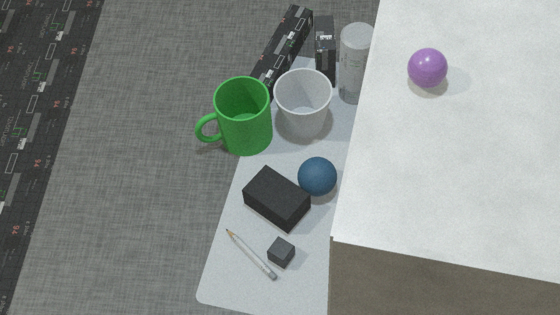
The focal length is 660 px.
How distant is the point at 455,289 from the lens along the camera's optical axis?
1.994 ft

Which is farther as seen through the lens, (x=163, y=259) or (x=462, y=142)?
(x=163, y=259)

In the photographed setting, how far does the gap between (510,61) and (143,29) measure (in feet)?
2.230

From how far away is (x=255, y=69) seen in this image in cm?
103.8

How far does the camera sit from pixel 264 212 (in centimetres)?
92.6

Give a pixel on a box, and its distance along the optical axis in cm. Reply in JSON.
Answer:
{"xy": [325, 47], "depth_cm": 98.7}

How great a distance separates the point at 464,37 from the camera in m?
0.701

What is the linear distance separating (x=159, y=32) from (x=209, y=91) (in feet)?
0.535

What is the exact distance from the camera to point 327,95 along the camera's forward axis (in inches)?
38.50

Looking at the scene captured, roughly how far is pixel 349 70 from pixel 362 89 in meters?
0.309

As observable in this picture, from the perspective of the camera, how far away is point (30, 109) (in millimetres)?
2034

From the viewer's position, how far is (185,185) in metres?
0.976

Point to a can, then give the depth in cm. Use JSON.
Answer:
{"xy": [353, 59], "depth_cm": 95.1}

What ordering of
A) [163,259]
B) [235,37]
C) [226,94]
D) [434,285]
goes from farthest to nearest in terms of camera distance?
1. [235,37]
2. [226,94]
3. [163,259]
4. [434,285]

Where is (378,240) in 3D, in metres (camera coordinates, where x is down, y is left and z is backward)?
(0.073, -0.086, -0.580)

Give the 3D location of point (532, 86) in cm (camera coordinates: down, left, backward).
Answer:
(-7.1, -25.3, -66.3)

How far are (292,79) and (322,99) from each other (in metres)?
0.055

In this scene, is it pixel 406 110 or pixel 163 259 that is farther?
pixel 163 259

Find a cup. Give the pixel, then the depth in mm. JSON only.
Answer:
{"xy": [303, 99], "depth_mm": 1027}

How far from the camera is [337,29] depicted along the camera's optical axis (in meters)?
1.129
